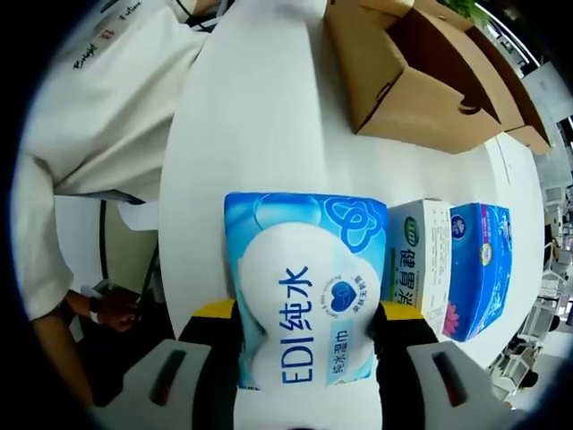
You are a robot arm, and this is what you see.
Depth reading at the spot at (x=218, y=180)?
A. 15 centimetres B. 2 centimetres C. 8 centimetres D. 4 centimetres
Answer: A. 15 centimetres
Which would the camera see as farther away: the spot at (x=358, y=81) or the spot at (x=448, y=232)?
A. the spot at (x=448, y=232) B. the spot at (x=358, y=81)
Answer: B. the spot at (x=358, y=81)
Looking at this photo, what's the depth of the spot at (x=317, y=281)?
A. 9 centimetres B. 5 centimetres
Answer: A. 9 centimetres
